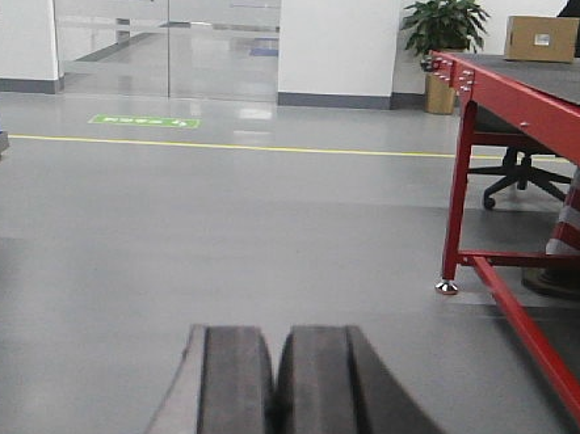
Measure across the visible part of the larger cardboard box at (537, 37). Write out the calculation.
True size ≈ 23.6 cm
Edge pixels: (506, 36), (574, 40)
Apparent size = √((574 − 506)² + (40 − 36)²) = 68 px
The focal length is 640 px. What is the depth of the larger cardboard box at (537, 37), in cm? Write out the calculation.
Distance = focal length × true size ÷ apparent size = 640 × 23.6 ÷ 68 = 222.1 cm
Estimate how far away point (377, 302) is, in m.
2.149
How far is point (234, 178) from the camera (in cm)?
339.7
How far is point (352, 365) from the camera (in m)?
0.101
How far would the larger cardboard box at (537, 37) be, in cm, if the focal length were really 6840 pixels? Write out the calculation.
Distance = focal length × true size ÷ apparent size = 6840 × 23.6 ÷ 68 = 2373.9 cm
